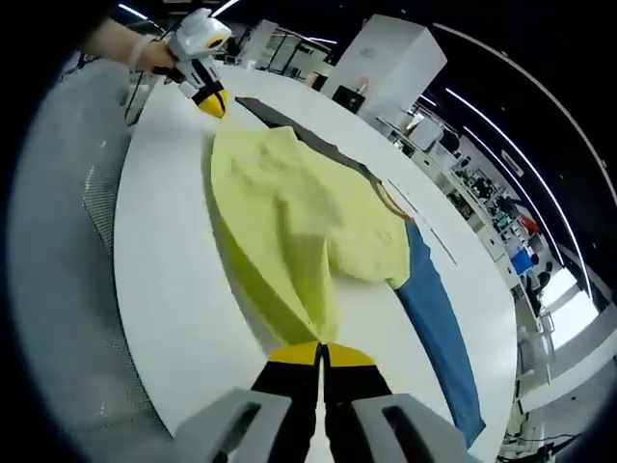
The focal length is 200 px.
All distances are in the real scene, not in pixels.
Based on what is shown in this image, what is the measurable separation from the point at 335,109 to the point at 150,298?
3.753ft

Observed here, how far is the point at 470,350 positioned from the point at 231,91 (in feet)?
2.97

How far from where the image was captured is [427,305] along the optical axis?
0.26 metres

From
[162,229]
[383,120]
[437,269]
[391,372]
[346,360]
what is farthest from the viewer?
[383,120]

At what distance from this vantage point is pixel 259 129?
348mm

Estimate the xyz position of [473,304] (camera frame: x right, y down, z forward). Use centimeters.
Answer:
(35.3, 13.2, 35.3)

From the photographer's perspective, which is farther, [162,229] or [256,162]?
[256,162]

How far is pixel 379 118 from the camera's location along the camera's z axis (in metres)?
2.27

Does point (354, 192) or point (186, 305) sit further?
point (354, 192)

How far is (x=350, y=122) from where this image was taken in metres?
0.84

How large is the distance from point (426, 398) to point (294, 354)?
0.640ft

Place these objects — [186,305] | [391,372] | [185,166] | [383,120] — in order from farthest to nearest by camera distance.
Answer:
[383,120]
[185,166]
[391,372]
[186,305]

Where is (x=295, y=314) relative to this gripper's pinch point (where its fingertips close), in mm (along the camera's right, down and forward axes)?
(-30, -1, 27)

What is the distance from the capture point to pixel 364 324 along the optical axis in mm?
191

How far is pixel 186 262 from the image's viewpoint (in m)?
0.14

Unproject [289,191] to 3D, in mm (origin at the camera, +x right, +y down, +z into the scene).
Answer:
(-38, -70, 247)

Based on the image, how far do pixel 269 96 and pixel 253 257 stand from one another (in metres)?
0.68

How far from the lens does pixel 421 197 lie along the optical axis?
0.59 m

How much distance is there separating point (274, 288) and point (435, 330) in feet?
0.74

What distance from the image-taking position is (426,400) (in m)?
0.16

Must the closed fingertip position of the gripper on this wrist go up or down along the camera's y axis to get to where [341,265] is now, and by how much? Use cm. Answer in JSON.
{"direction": "up", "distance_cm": 3.5}

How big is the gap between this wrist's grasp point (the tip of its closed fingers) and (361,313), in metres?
0.08

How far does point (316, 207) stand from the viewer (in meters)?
0.25

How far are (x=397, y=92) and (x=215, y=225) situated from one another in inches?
126.81

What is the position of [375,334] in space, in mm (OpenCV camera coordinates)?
(57, 89, 189)

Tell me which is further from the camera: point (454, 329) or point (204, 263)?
point (454, 329)

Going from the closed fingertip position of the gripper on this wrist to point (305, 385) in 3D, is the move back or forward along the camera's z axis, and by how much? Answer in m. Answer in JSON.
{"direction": "back", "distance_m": 0.064}
